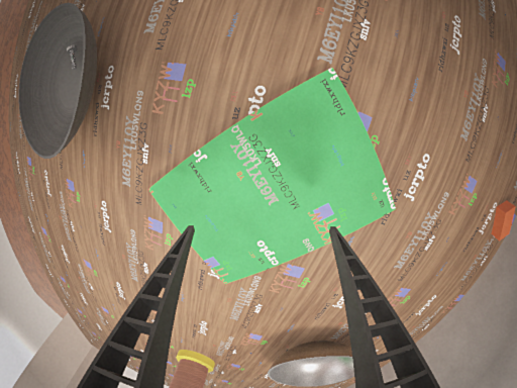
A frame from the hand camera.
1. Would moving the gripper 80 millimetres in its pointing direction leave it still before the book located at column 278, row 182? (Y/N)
N.
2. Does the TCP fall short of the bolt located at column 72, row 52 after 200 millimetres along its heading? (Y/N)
N.
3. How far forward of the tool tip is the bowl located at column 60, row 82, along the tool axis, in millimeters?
116 millimetres.
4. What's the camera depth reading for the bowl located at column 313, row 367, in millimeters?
301 millimetres.
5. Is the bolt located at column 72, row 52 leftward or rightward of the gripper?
Left.
